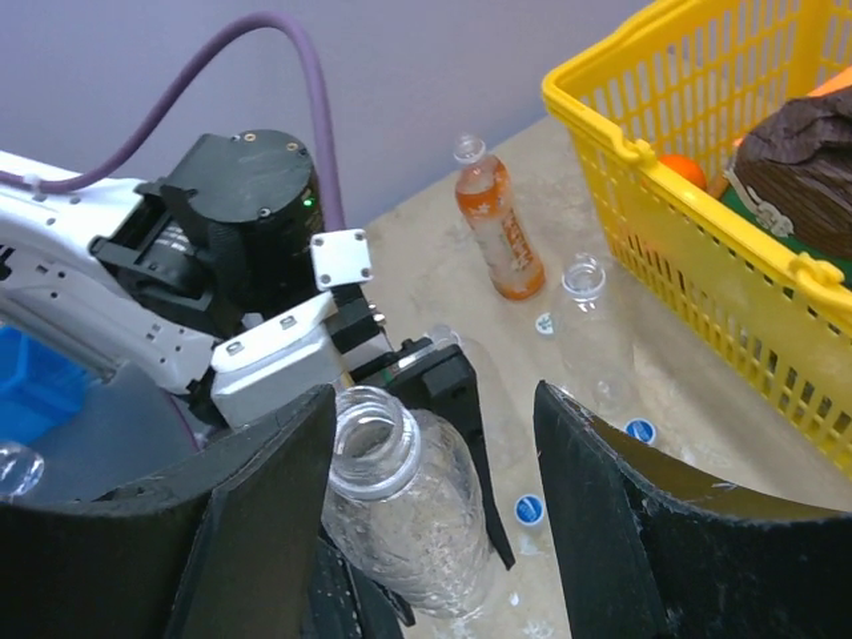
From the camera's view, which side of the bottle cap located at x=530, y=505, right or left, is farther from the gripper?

Right.

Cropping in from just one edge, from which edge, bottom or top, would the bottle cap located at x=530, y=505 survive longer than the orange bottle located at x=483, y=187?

Top.

